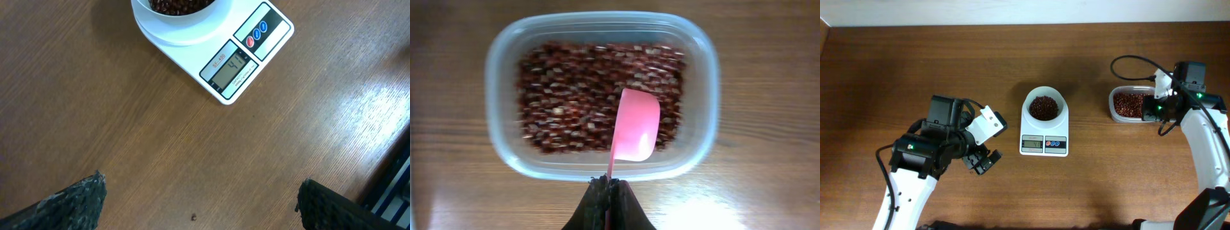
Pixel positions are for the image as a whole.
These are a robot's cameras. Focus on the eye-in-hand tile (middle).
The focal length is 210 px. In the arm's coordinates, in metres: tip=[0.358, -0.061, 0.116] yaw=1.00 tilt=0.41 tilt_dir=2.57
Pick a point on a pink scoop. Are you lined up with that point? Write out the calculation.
Pink scoop: at (633, 124)
Going straight down, the gripper lands at: (613, 153)
Error right in the image ≈ 0.011 m
Error up in the image ≈ 0.029 m
Image right, in the arm's axes = (cos(yaw), sin(yaw)) = (cos(1.00), sin(1.00)) = (0.540, 0.841)
Image up, in the arm's axes = (-sin(yaw), cos(yaw)) = (-0.841, 0.540)
Move = error right × image right + error up × image up = 0.011 × (0.540, 0.841) + 0.029 × (-0.841, 0.540) = (-0.018, 0.025) m
New position = tip + move = (0.358, -0.061) + (-0.018, 0.025) = (0.340, -0.036) m
Distance to move = √((-0.018)² + 0.025²) = 0.031 m
Lined up (within 0.02 m)? 0.031 ≥ 0.02, so no
